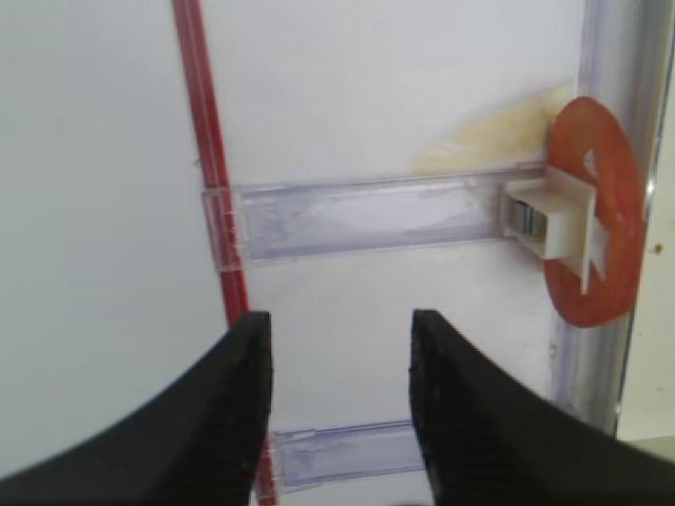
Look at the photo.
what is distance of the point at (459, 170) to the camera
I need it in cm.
23.5 cm.

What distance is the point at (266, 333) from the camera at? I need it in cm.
11.0 cm.

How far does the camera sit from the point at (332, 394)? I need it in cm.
27.4 cm.

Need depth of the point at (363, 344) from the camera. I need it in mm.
265 mm.

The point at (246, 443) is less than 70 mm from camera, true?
No.

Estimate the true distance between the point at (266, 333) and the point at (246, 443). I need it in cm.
2.3 cm.

